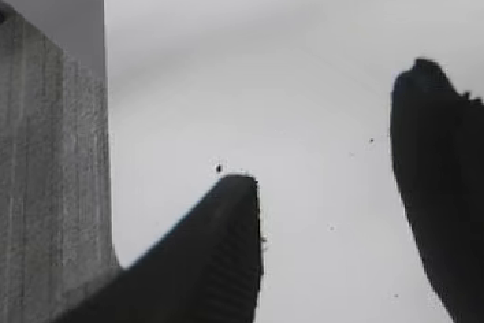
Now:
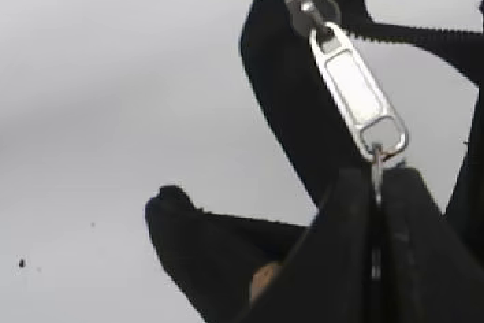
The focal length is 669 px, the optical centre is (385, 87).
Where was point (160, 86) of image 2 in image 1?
[345, 1]
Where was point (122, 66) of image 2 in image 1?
out of view
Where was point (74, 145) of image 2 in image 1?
[260, 56]
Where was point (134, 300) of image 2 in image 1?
[310, 216]
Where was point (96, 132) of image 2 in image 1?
[281, 44]
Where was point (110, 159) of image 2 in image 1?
[293, 72]
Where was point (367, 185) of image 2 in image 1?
on the gripper
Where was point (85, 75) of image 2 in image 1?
out of view
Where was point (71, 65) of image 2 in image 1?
out of view
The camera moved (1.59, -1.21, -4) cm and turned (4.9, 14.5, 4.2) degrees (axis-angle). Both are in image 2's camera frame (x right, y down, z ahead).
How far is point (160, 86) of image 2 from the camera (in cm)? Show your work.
Same point in image 1: (345, 1)
Lens distortion: small
Corrected for the turn = (345, 1) rotated by (-4.9, -14.5, -4.2) degrees = (165, 66)
Disparity in y = 66 - 86 = -20 px
Pixels from centre = 66 - 87 = -21 px
Depth = (focal length · move down - pixels from centre · move ahead) / disparity = (669 · (-1.21) - (-21) · (-4)) / (-20) = (-809.49 - 84) / (-20) = -893.49 / (-20) = 44.7 cm
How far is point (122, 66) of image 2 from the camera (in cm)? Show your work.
Same point in image 1: out of view, so can't triangulate
Depth by eye ≈ 45.5 cm
